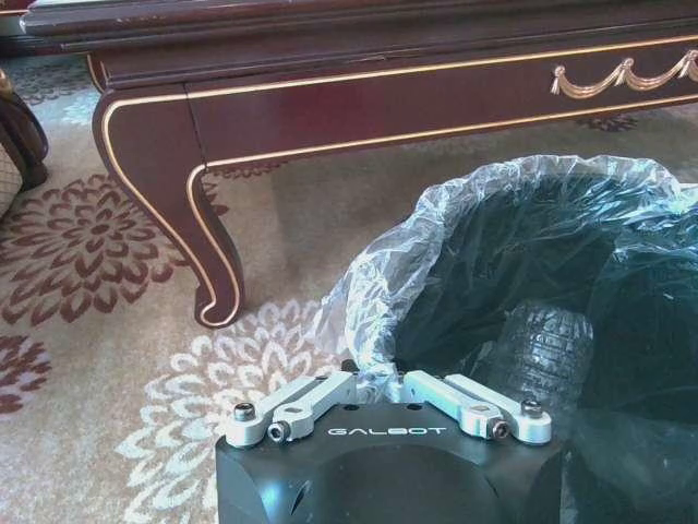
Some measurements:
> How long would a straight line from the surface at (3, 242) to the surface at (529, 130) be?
Around 1.448 meters, point to point.
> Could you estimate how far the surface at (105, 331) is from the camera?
The surface at (105, 331) sits about 0.776 meters away.
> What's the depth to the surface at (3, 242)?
Somewhere near 0.983 meters.
